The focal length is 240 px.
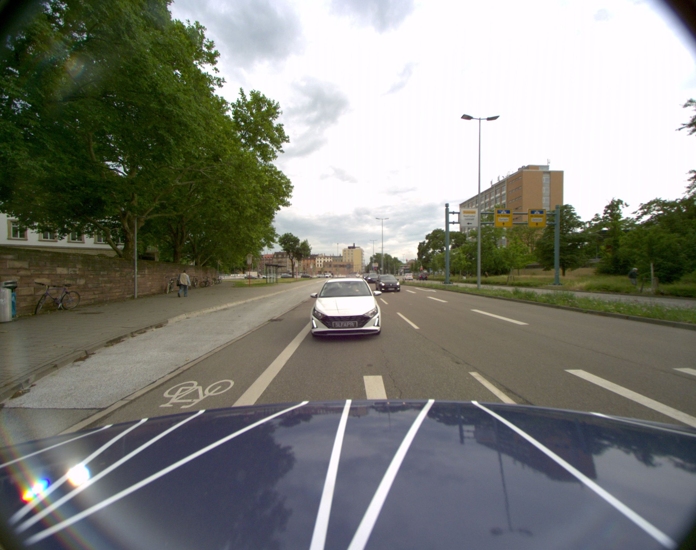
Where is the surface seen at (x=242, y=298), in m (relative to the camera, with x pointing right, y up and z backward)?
(-6.79, -1.31, -15.57)

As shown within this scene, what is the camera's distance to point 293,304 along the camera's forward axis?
14611mm

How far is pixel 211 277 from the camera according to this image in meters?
31.4

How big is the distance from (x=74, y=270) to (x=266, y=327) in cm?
882

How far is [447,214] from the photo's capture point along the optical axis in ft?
72.9

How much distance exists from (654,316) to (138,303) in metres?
20.1

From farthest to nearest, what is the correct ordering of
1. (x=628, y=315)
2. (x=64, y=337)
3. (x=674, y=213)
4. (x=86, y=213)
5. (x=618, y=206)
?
(x=618, y=206)
(x=674, y=213)
(x=86, y=213)
(x=628, y=315)
(x=64, y=337)

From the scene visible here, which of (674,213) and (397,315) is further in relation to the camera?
(674,213)

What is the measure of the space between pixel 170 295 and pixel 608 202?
171 feet

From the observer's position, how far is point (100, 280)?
11380mm

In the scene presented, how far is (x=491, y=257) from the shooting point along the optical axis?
1975 inches

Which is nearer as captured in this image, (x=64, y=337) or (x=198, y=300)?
(x=64, y=337)

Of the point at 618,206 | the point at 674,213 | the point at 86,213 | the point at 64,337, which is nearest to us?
the point at 64,337

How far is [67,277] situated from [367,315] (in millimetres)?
12345

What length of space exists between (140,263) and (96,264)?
335 centimetres

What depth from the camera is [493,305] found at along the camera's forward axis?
37.9ft

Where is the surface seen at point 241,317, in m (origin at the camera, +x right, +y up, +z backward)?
(-4.43, -1.63, -10.03)

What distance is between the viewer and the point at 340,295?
8.46 m

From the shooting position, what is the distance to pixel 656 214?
2610 centimetres

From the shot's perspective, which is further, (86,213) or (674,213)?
(674,213)

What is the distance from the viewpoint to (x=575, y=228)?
35494mm

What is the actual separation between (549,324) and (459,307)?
4065 millimetres

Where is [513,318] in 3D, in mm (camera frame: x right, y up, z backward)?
(5633, -1408, -8392)
